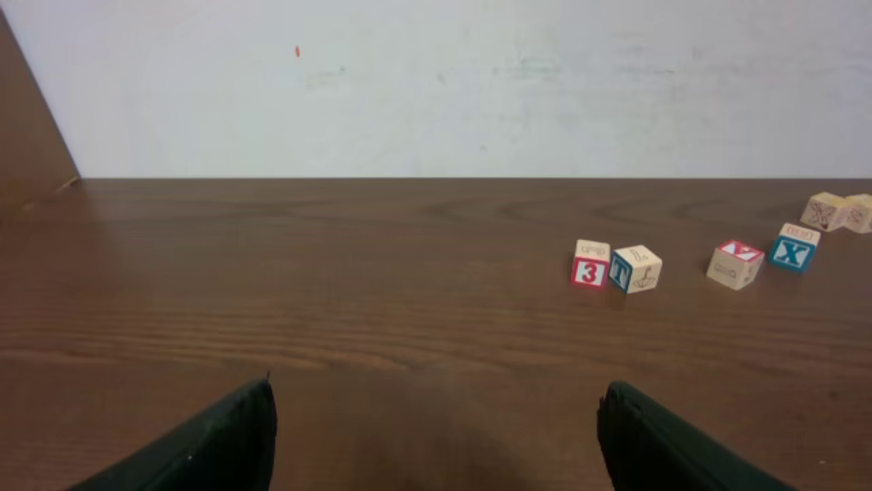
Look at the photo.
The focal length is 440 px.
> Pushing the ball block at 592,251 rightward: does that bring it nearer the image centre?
no
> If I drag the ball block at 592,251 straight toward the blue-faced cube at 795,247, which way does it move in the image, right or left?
right
